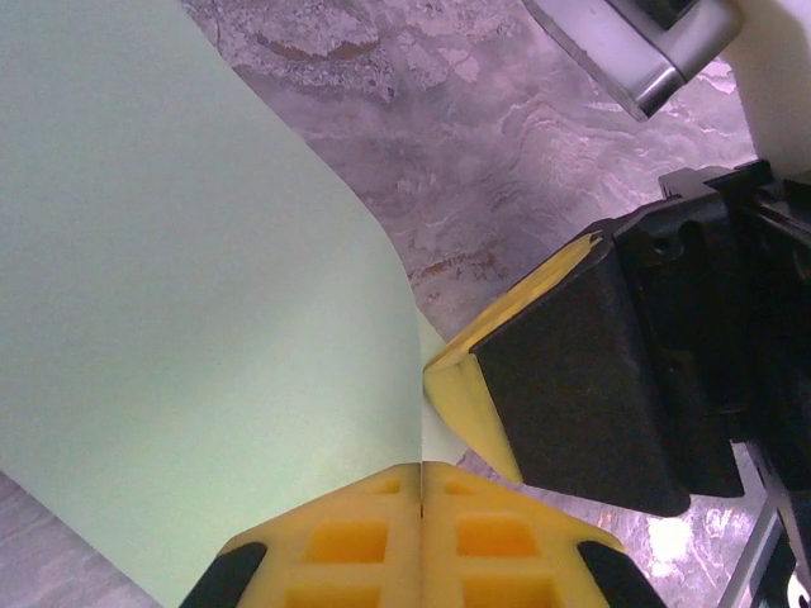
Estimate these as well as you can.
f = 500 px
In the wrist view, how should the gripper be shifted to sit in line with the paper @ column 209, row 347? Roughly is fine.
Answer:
Left 5 cm, then up 1 cm.
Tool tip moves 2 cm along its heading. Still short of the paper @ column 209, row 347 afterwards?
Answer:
Yes.
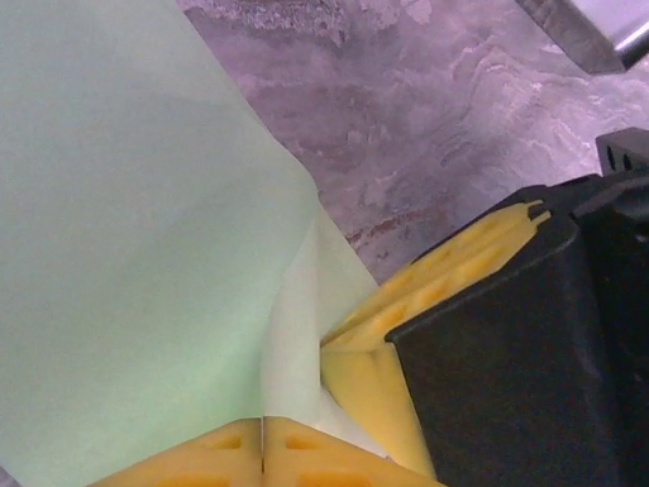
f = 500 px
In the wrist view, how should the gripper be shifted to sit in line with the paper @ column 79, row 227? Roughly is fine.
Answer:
Left 4 cm, then up 3 cm.
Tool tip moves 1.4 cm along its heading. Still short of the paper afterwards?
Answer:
Yes.
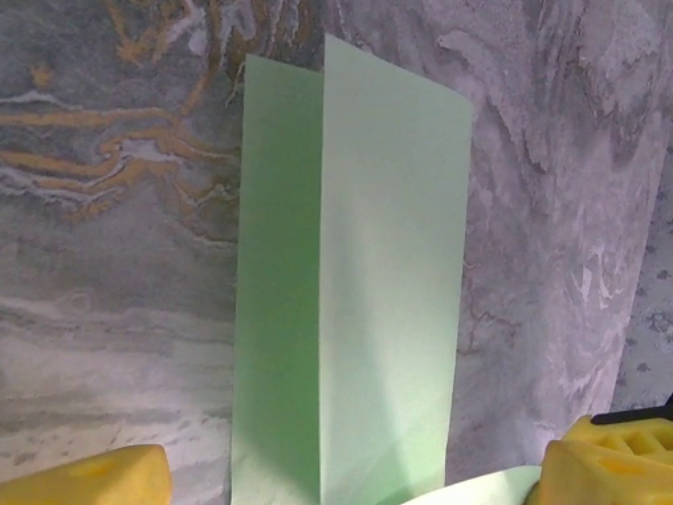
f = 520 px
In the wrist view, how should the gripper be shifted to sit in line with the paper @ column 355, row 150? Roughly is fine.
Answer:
Right 0 cm, then up 5 cm.
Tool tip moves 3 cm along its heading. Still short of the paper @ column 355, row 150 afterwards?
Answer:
Yes.
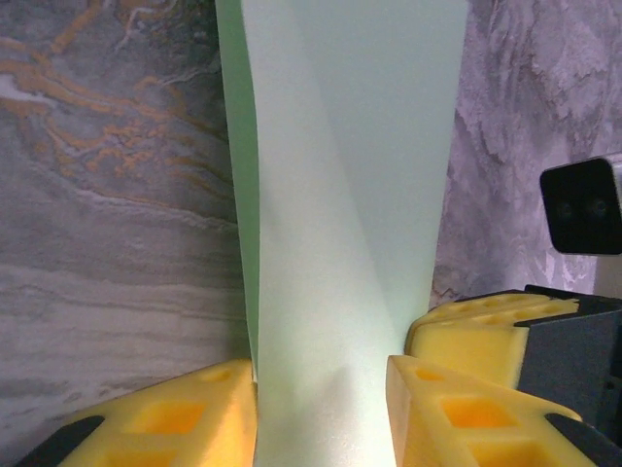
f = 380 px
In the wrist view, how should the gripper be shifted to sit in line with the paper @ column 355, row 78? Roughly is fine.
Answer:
Right 1 cm, then up 6 cm.
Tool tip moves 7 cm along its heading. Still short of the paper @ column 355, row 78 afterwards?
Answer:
No.
